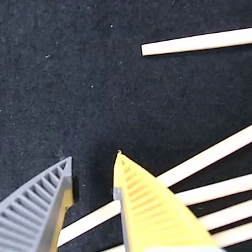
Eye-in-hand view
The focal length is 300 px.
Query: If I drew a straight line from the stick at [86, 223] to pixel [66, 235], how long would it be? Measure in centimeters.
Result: Estimated: 1.1 centimeters.
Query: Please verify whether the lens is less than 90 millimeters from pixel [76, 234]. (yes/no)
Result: No.
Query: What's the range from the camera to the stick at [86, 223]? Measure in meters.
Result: It's about 0.135 meters away.
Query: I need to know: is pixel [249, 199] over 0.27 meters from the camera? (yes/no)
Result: No.
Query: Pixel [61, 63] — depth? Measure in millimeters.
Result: That's 134 millimeters.
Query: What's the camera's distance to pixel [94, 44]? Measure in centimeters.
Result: Roughly 13.3 centimeters from the viewpoint.
